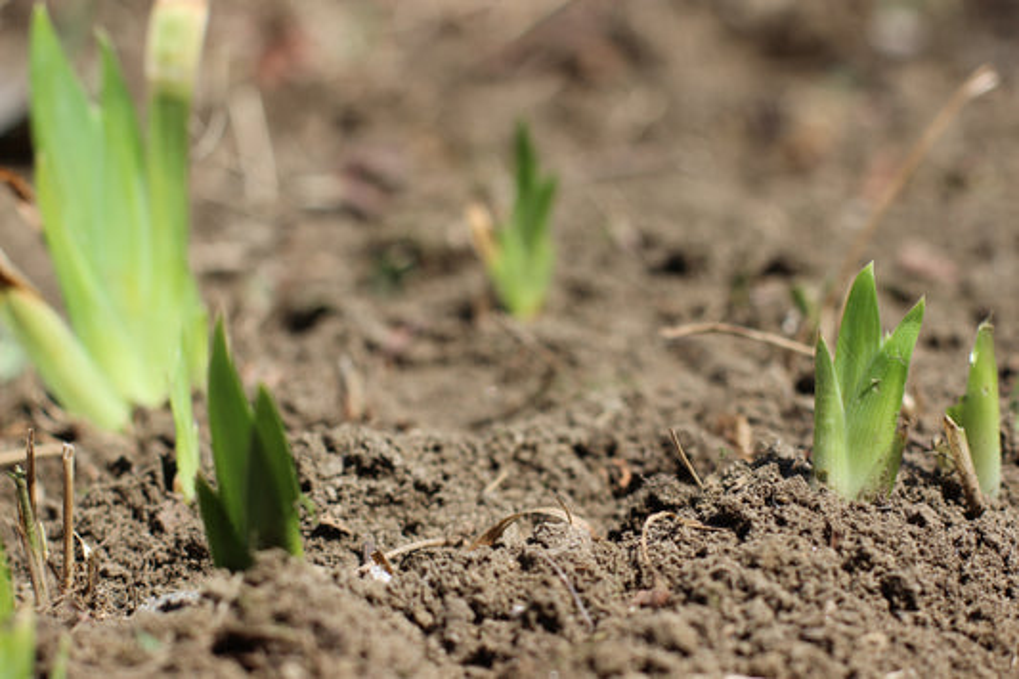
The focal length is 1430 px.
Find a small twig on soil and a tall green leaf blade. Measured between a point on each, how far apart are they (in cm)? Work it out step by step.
Small twig on soil: pixel (905, 175), depth: about 42.1 cm
Tall green leaf blade: pixel (77, 205), depth: about 40.2 cm
Gap across the image: about 23.8 cm
Depth gap = 42.1 - 40.2 = 1.9 cm
Distance = sqrt(gap across the image^2 + depth gap^2) = sqrt(23.8^2 + 1.9^2) = 23.9 cm
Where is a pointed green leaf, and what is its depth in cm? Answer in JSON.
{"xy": [123, 196], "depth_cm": 40.8}
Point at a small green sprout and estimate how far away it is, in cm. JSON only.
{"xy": [247, 471], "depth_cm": 32.8}
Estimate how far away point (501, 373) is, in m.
0.463
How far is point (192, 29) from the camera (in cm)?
40.5
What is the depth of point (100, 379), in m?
0.414
